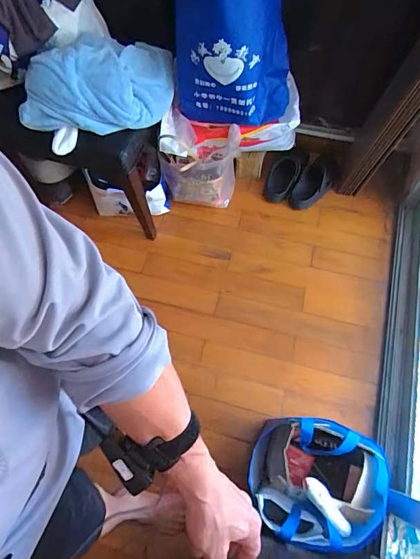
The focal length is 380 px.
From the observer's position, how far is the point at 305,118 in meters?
1.491

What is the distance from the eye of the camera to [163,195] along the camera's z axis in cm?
144.4

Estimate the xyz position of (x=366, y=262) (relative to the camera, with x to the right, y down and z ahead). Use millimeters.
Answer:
(595, -65, 1443)

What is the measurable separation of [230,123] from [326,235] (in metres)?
0.593

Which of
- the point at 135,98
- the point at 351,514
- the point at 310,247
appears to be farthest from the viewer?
the point at 310,247

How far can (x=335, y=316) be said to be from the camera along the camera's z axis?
1.368 meters

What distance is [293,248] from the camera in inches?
57.62

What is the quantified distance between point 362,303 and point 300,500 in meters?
0.696

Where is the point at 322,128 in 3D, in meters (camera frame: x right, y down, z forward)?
(0.451, -0.607, 1.496)

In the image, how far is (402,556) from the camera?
94.1cm

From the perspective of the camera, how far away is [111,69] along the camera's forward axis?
3.329 feet

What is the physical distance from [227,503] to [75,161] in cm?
105.7

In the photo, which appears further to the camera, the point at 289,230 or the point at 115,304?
the point at 289,230

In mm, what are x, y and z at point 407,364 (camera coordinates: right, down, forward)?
(660, 285, 1276)

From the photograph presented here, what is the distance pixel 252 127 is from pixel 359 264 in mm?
661

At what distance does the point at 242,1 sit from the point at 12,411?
951mm

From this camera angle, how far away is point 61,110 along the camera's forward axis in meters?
1.048

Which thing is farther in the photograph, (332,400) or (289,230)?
(289,230)

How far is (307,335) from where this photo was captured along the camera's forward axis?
135.2 centimetres

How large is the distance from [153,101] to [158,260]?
1.939 feet

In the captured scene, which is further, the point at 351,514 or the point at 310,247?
the point at 310,247

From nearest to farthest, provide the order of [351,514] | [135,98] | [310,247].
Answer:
1. [351,514]
2. [135,98]
3. [310,247]

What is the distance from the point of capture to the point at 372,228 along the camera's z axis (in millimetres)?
1487
